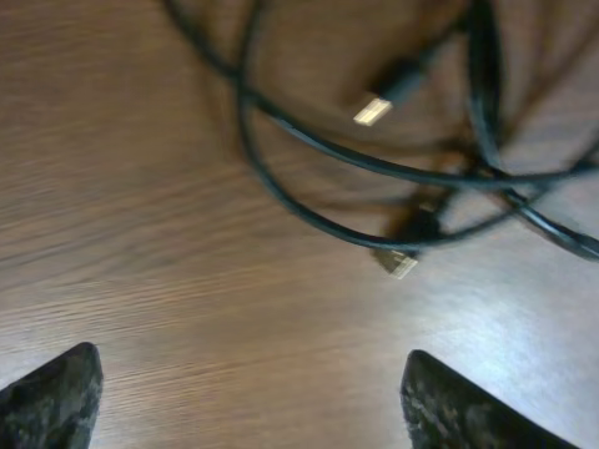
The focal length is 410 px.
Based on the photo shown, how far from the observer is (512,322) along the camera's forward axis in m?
0.222

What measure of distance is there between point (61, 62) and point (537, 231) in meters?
0.232

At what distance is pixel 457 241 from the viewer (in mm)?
203

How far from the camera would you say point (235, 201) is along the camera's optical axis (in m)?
0.184

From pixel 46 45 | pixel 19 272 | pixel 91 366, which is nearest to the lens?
pixel 91 366

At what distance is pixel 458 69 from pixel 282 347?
0.154m

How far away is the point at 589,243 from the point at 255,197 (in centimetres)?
16.7

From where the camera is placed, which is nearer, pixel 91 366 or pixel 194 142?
pixel 91 366

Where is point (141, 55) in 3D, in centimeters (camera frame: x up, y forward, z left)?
(7.1, 16.3, 6.6)

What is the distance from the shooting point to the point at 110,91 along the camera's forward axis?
0.165 m

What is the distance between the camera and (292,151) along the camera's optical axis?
0.597 feet

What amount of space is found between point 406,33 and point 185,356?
0.183m

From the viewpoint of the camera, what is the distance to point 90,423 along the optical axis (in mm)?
85

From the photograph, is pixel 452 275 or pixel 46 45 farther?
pixel 452 275

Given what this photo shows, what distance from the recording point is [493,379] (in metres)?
0.231

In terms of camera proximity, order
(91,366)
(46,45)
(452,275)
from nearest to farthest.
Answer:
(91,366) < (46,45) < (452,275)

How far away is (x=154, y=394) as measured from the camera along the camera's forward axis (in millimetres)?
206

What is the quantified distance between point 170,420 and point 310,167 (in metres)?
0.153

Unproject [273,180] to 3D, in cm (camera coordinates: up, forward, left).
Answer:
(2.0, 18.4, 1.2)

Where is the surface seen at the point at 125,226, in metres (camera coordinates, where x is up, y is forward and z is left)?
(-0.001, 0.180, 0.080)

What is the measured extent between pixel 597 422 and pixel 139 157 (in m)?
0.291

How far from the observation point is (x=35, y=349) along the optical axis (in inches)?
7.48

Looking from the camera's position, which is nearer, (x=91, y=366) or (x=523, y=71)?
(x=91, y=366)
